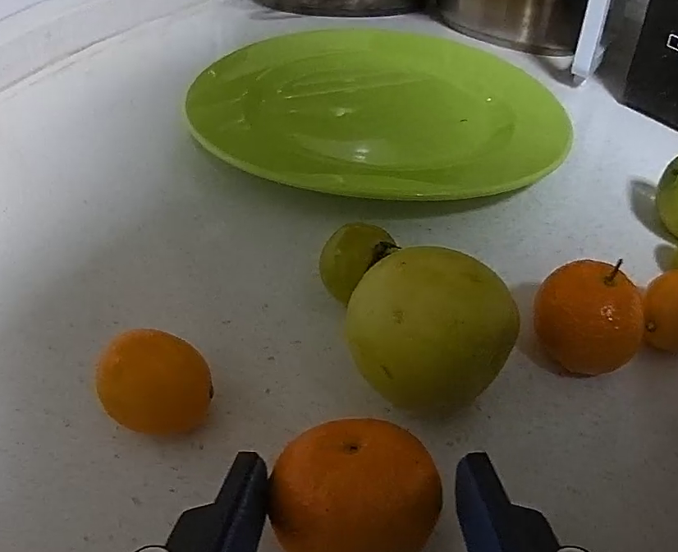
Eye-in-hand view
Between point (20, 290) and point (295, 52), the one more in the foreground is point (20, 290).
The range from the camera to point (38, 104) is 325 mm.
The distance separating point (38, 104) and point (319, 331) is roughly 312 mm.
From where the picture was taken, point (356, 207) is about 226 mm away.
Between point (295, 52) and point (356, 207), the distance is 171 mm.
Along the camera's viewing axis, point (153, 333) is 141 mm out.
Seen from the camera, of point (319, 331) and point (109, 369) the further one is point (319, 331).
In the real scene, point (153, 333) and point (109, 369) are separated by 17 mm, point to point.
